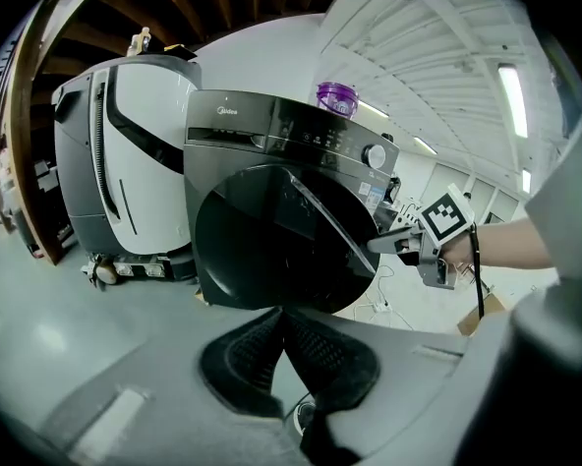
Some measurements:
> Could you check which is nearer to the camera, the point at (188,130) or the point at (167,352)?
The point at (188,130)
> Could you check which is nearer to the camera, the point at (414,182) or the point at (200,110)?
The point at (200,110)
> Could you check which is nearer to the camera, the point at (249,137) or the door at (272,241)?
The point at (249,137)
> Could you check which is nearer to the camera, the point at (295,229) or the point at (388,280)?
The point at (295,229)
> how far between the point at (200,110) and the door at (272,241)
About 37.0cm
